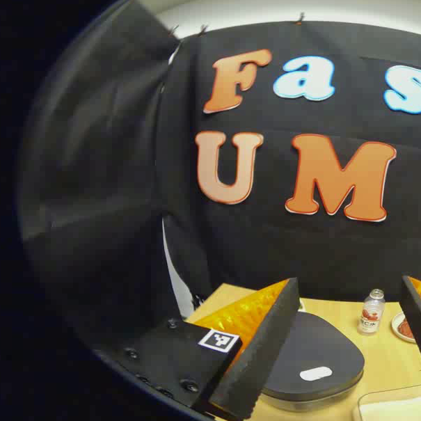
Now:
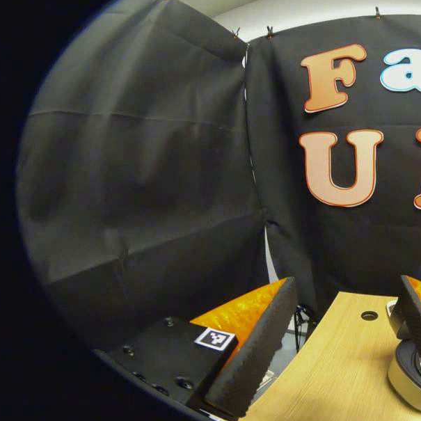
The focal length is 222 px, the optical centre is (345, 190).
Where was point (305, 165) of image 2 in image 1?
[197, 161]
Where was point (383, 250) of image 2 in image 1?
[258, 249]
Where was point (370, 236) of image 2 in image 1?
[246, 234]
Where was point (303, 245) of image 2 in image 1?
[194, 238]
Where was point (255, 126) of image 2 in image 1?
[165, 121]
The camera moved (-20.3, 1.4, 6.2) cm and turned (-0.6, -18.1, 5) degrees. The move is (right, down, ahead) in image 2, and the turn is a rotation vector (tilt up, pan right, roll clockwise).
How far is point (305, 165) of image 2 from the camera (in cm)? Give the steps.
In image 1: (197, 161)
Lens distortion: too large to triangulate
Estimated depth: about 91.4 cm
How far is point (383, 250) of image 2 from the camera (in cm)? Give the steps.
In image 1: (258, 249)
Lens distortion: too large to triangulate
Estimated depth: about 82.8 cm
